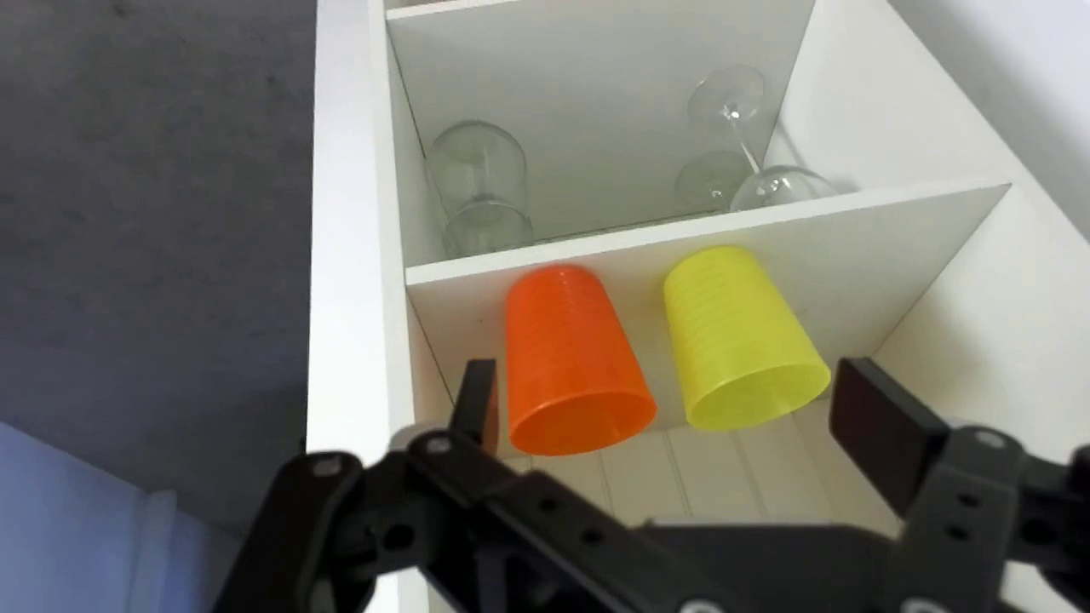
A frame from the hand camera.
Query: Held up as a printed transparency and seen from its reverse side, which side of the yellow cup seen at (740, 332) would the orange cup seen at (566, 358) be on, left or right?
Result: Right
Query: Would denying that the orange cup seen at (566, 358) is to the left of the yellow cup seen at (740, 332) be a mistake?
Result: Yes
